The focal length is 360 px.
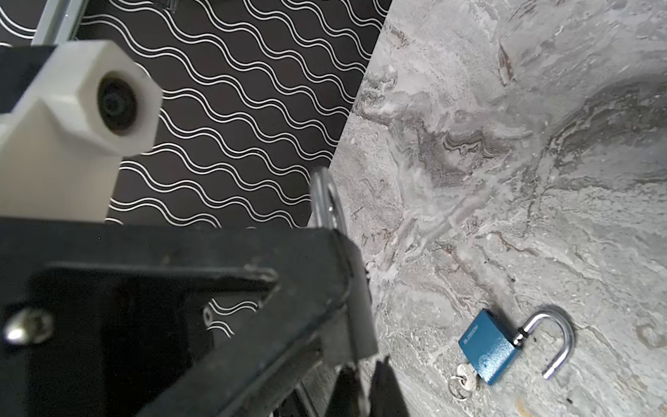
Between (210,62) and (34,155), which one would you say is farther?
(210,62)

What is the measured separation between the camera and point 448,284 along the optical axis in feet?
1.06

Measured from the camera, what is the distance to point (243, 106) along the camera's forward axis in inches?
23.07

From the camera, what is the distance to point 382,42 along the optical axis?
55.7 cm

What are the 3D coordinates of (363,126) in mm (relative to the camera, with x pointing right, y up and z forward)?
(47, 118, 539)

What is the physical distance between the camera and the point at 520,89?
0.31 meters

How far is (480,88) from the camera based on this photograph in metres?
0.35

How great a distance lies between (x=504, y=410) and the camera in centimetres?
25.4

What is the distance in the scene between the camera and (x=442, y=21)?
1.426ft

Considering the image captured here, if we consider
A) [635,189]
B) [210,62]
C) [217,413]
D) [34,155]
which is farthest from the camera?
[210,62]

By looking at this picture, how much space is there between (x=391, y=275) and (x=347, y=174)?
0.618 ft

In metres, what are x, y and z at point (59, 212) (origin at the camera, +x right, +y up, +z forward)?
(-0.090, 0.000, 0.130)

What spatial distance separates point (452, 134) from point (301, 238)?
0.32 metres

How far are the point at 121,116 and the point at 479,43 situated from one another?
35.7 centimetres

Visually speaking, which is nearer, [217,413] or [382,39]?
[217,413]

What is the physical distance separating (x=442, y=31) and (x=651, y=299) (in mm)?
353

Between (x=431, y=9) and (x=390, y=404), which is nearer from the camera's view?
(x=390, y=404)

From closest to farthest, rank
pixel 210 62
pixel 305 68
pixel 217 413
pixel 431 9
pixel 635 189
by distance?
1. pixel 217 413
2. pixel 635 189
3. pixel 431 9
4. pixel 210 62
5. pixel 305 68

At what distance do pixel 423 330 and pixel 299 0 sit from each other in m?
0.51

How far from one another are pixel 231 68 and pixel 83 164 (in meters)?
0.47

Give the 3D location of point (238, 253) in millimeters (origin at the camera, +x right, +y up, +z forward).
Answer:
(-21, -9, 84)

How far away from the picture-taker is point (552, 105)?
0.28m

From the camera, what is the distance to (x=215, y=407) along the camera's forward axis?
75 millimetres
